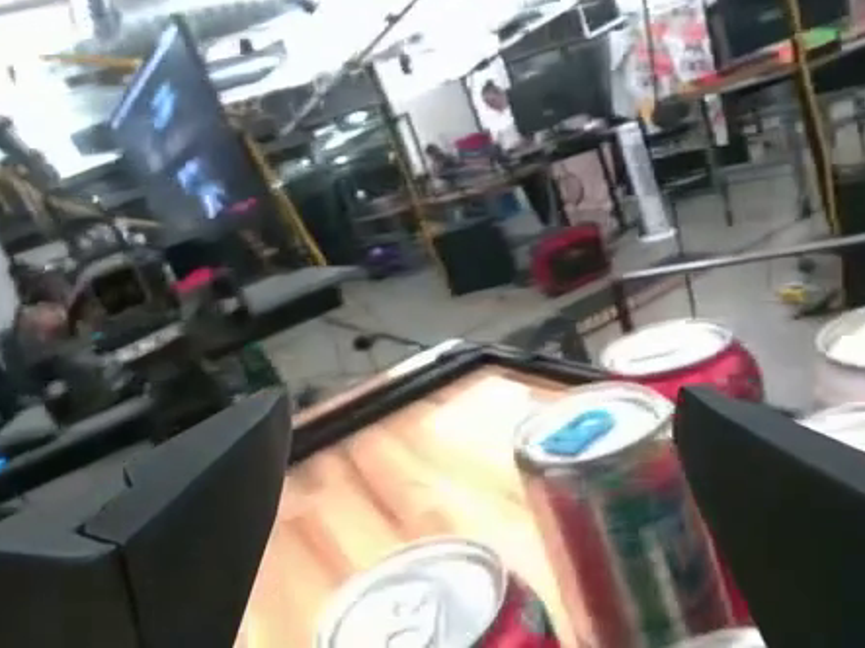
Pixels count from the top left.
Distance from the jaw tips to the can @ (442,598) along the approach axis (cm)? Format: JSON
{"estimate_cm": 3}
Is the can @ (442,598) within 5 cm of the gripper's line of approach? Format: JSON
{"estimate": false}
